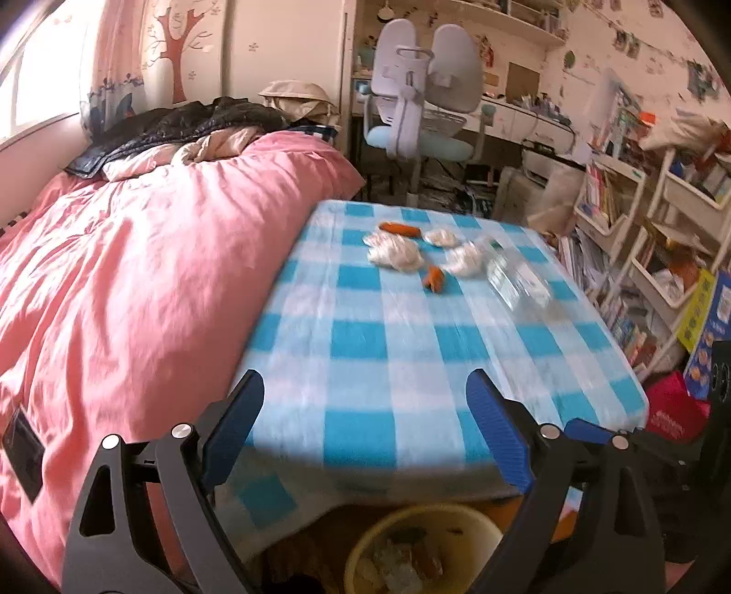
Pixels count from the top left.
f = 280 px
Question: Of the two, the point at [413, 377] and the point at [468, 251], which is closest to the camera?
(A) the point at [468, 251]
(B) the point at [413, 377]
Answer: B

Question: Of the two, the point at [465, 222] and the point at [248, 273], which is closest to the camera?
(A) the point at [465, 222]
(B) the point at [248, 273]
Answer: B

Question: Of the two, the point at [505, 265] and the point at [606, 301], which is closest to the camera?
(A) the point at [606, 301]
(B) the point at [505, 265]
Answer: B

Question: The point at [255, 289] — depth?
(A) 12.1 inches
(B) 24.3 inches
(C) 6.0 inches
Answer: A

